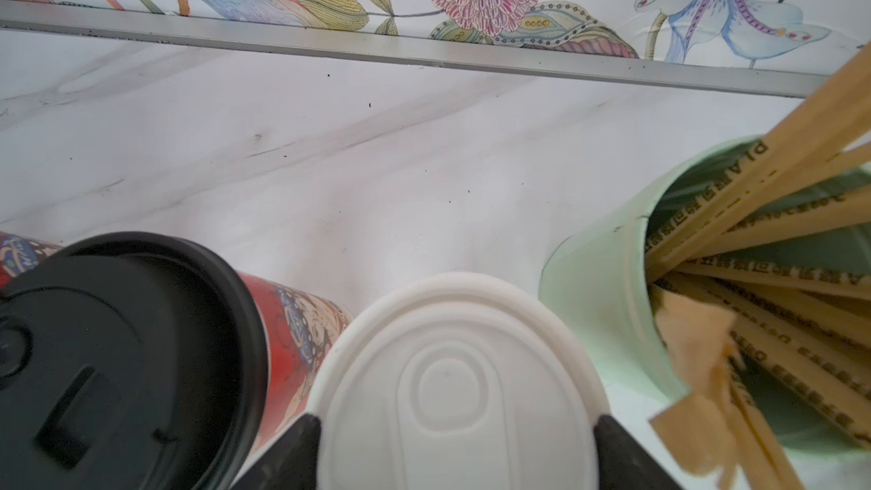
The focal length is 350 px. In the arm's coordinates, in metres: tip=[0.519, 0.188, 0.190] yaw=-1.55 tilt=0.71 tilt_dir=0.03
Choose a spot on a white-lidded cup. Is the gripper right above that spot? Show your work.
White-lidded cup: pixel (455, 367)
Spot straight below the gripper: (455, 439)
Gap right in the picture: about 0.000 m
Gap up in the picture: about 0.018 m
Picture right, in the arm's axes = (cos(yaw), sin(yaw)) = (cos(-1.55), sin(-1.55)) = (0.021, -1.000)
Picture up, in the arm's axes = (-sin(yaw), cos(yaw)) = (1.000, 0.021)
Move = gap right * picture right + gap up * picture up = 0.000 * (0.021, -1.000) + 0.018 * (1.000, 0.021) = (0.018, 0.000) m
New position = tip + move = (0.519, 0.188) + (0.018, 0.000) = (0.537, 0.188) m
Length of the move = sqrt(0.018^2 + 0.000^2) = 0.018 m
Lined up (within 0.02 m)? 0.018 < 0.02, so yes
